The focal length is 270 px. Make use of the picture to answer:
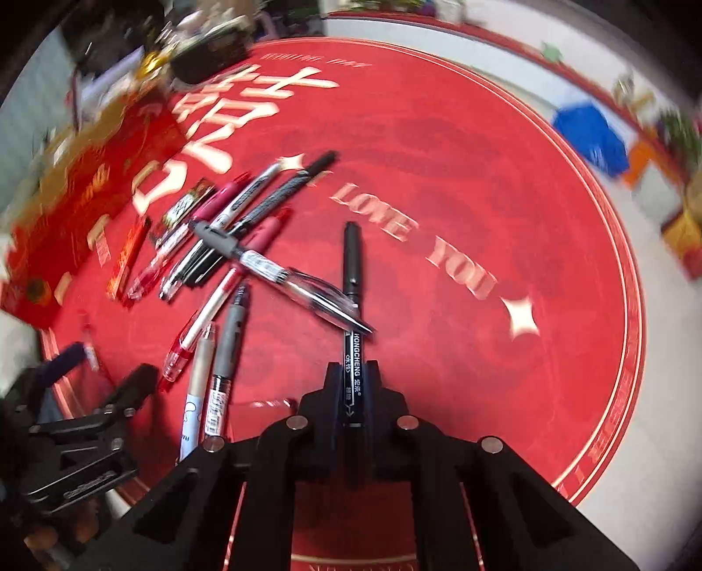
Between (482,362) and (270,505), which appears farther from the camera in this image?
(482,362)

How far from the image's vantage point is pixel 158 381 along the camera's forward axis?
0.436 feet

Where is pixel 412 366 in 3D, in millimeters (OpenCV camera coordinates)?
(29, 34, 132)

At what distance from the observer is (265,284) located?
153 millimetres

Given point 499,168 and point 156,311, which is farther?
point 499,168

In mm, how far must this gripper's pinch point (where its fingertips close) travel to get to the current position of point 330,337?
24

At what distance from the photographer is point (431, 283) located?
0.15 m

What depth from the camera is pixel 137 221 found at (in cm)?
18.6

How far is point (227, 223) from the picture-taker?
16.7 cm

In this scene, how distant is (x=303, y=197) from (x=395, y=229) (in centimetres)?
6.8

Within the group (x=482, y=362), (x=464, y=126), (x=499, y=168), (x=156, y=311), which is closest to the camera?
(x=482, y=362)

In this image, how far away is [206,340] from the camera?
13.6 centimetres

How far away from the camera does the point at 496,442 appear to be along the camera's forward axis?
66 mm

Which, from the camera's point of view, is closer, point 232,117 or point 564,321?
point 564,321

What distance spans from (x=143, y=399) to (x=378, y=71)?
0.41 m

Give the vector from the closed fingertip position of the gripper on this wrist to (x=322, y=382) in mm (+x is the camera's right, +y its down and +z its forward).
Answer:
(-17, 5, 2)

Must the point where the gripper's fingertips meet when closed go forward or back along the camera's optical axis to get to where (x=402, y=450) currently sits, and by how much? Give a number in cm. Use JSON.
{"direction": "back", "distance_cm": 5.7}

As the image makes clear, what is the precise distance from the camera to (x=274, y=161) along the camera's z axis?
0.19m

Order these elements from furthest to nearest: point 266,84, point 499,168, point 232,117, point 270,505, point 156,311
1. point 266,84
2. point 232,117
3. point 499,168
4. point 156,311
5. point 270,505

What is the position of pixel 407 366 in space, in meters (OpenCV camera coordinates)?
(0.027, 0.034, 0.132)

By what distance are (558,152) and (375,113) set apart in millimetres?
196

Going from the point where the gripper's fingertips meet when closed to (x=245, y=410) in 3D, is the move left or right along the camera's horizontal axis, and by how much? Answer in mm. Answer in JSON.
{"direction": "left", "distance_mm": 58}

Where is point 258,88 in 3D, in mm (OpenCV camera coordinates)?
(-128, -285, 263)

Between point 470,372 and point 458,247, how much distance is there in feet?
0.24

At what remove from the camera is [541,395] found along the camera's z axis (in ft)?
0.39

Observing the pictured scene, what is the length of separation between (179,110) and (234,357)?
0.41 m

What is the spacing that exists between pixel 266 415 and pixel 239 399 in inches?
0.70
